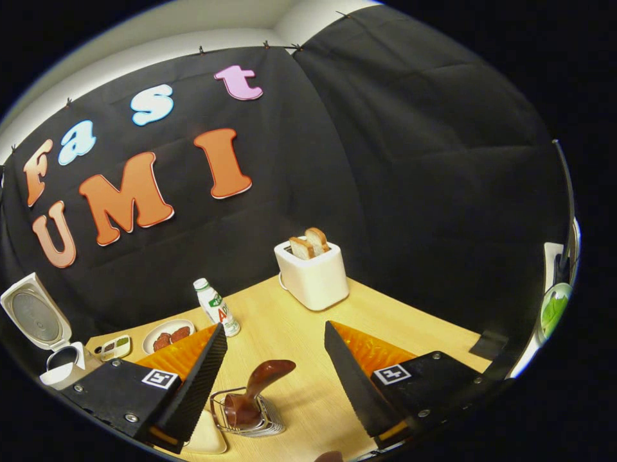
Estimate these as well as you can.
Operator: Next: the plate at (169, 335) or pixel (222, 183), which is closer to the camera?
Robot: the plate at (169, 335)
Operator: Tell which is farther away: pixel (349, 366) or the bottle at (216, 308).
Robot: the bottle at (216, 308)
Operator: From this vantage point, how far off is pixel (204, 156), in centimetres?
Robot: 65.7 centimetres
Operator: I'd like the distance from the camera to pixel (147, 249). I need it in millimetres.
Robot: 602 millimetres
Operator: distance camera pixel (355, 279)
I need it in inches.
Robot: 40.3 inches
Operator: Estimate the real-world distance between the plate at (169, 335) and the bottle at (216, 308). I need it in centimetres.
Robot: 28.3 centimetres
